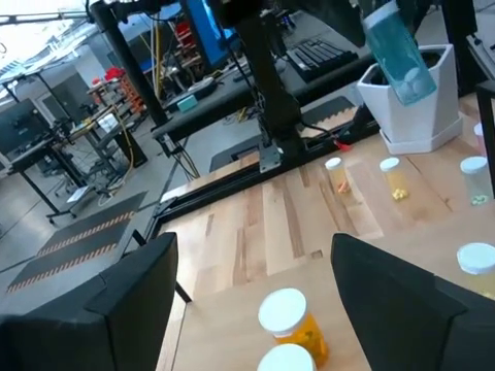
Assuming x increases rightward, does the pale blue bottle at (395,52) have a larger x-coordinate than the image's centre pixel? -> Yes
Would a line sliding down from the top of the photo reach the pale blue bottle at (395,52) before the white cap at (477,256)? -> Yes
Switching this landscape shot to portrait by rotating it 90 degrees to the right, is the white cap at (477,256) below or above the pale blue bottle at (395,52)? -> Below
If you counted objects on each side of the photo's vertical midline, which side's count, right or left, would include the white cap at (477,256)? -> Right
